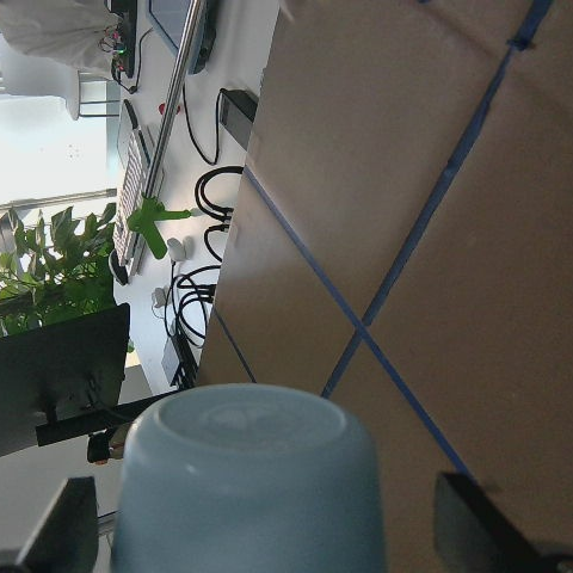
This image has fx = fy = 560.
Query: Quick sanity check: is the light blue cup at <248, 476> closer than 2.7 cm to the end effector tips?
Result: No.
